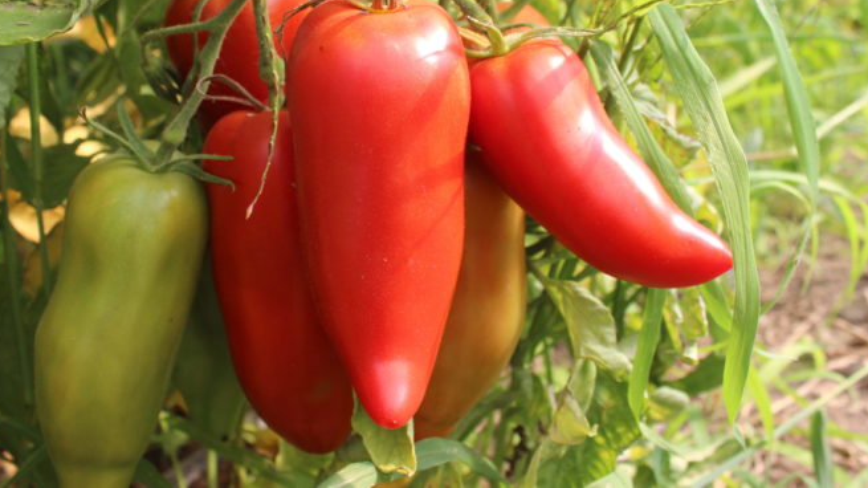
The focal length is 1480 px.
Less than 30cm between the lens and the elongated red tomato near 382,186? No.
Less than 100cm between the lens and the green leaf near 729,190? Yes.
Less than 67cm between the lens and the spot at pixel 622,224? Yes.
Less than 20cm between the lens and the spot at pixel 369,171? No.
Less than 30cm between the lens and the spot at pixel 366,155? No.
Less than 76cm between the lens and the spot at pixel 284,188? Yes.
